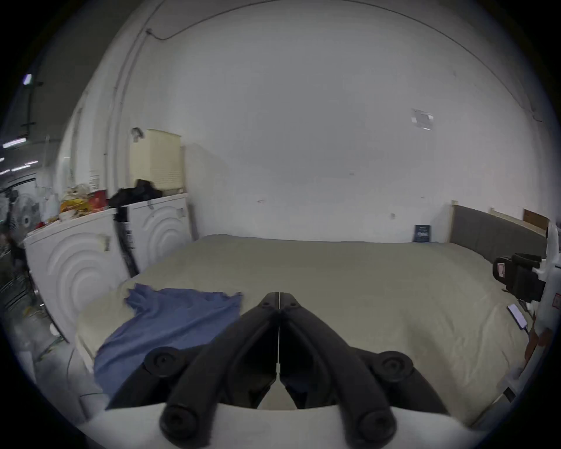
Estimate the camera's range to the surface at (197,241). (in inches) 43.0 in
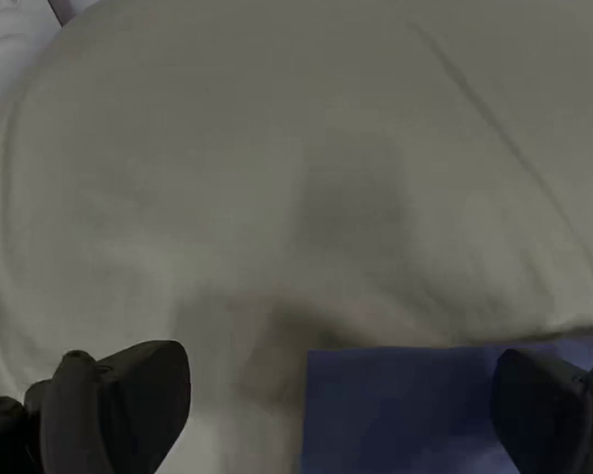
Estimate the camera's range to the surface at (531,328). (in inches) 3.6 in
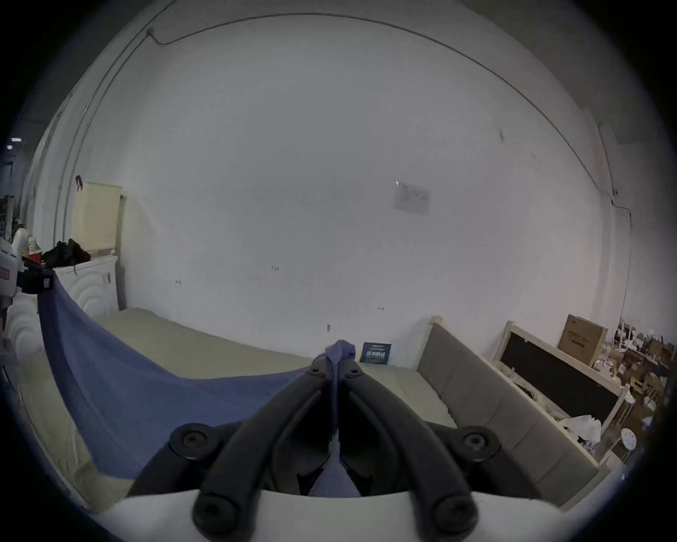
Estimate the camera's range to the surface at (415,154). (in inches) 38.7 in
